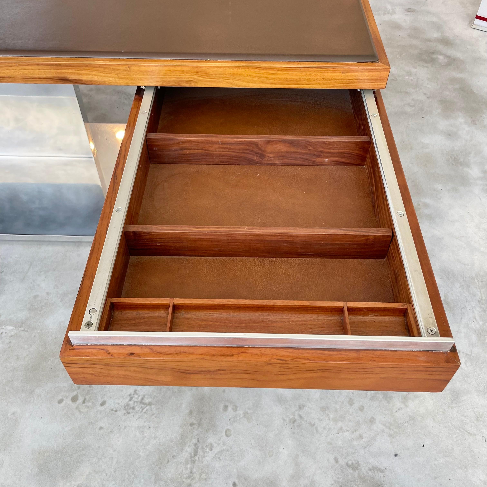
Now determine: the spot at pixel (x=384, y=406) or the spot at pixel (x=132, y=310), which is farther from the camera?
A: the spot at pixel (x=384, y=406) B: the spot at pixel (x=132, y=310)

A

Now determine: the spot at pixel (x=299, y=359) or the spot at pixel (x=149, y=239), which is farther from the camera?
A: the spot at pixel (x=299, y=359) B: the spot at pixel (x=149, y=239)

B

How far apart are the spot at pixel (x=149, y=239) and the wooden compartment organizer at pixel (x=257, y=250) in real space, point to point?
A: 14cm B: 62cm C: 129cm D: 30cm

A

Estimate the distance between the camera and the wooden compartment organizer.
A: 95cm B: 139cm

A

